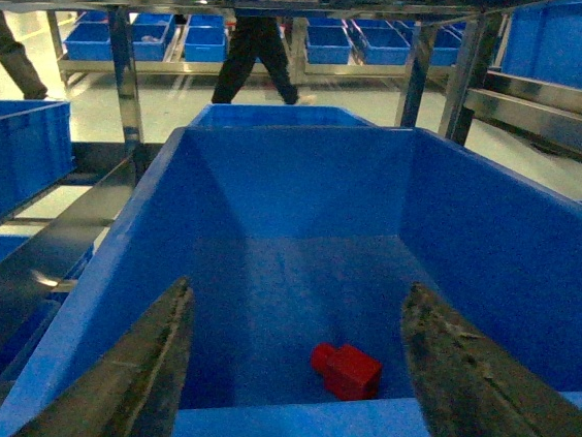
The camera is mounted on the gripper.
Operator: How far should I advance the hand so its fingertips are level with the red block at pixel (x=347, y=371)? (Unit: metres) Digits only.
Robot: 0.15
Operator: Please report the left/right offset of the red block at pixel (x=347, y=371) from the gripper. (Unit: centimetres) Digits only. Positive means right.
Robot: +6
